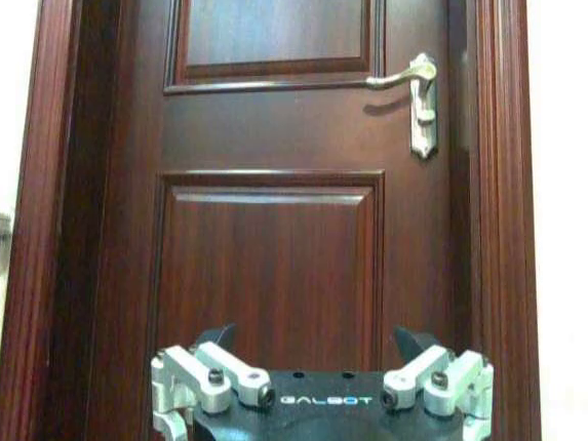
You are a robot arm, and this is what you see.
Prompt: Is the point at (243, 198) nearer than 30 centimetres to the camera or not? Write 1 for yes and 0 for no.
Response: 0

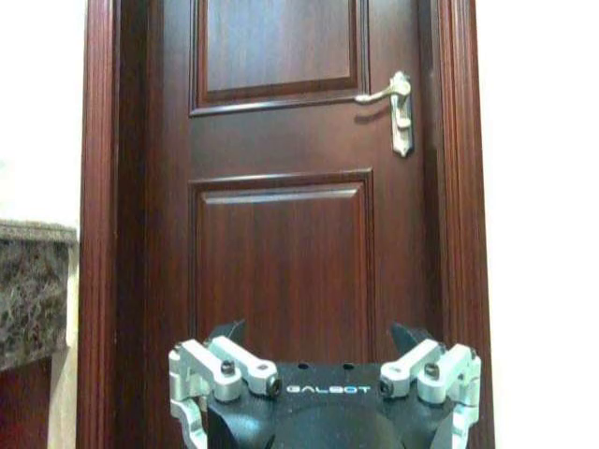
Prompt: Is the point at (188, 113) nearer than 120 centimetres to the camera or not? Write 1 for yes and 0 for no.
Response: 1

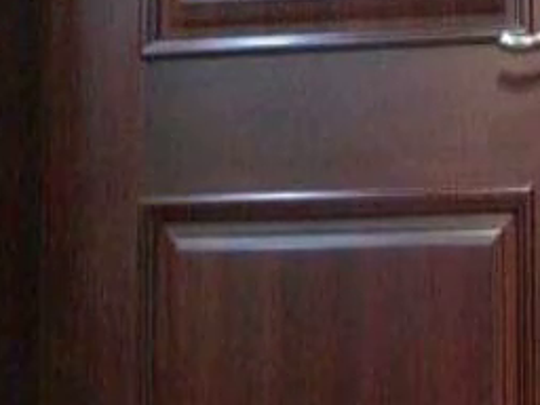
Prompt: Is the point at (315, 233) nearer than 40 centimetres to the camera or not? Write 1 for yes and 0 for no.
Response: 0

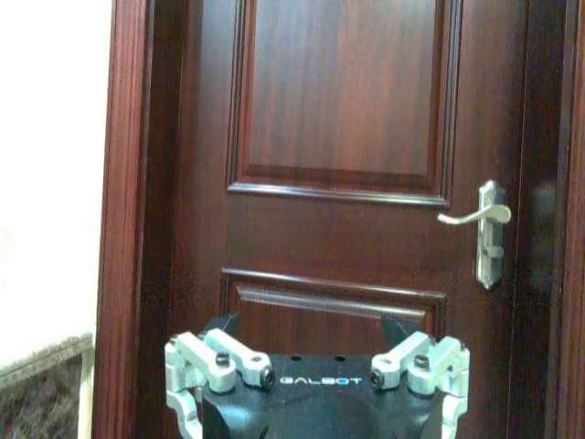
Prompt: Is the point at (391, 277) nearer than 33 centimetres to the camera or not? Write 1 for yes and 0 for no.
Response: 0

